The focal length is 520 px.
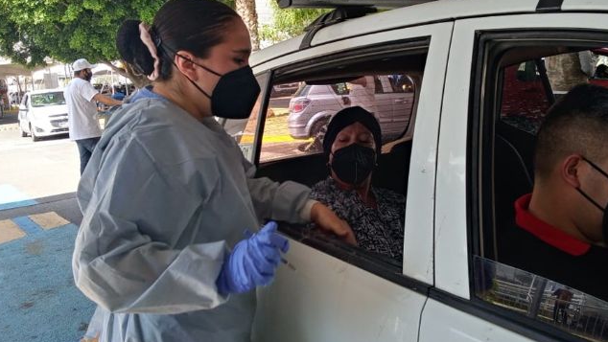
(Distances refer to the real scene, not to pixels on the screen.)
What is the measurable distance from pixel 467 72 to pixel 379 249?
0.88m

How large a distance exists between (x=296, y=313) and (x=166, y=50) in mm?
870

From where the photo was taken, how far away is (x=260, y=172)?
241cm

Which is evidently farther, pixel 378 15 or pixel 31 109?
pixel 31 109

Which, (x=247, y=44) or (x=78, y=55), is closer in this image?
(x=247, y=44)

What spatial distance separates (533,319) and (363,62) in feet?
3.67

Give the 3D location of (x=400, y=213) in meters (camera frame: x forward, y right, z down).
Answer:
(2.21, 0.41, 0.18)

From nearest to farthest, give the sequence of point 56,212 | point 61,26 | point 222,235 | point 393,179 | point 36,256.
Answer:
point 222,235 → point 393,179 → point 36,256 → point 56,212 → point 61,26

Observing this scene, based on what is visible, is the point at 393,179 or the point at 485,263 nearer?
the point at 485,263

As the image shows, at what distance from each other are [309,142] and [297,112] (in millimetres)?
297

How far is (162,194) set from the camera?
4.22 ft

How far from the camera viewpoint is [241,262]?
3.91 feet

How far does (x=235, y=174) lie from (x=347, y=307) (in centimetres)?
48

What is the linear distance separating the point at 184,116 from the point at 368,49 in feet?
1.97

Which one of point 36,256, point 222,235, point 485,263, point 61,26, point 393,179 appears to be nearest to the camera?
point 485,263

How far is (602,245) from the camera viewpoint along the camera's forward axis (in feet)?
4.55

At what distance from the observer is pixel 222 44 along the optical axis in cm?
150

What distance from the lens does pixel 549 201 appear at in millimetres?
1464

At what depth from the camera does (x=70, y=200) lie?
26.4 ft

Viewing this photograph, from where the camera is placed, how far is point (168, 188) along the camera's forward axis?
51.0 inches

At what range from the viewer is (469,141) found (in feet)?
3.88

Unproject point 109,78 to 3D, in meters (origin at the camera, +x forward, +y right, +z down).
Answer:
(44.35, -16.40, -7.86)

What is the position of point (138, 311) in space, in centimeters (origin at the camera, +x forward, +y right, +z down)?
(123, -39, 33)
